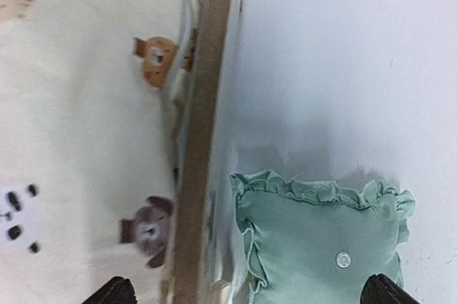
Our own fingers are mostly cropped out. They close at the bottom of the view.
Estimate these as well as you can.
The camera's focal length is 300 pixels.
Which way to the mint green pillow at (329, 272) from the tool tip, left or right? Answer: right
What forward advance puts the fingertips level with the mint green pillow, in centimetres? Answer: 8.6cm
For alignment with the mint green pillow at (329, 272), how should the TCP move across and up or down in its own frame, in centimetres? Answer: right by 6.1cm, down by 9.9cm
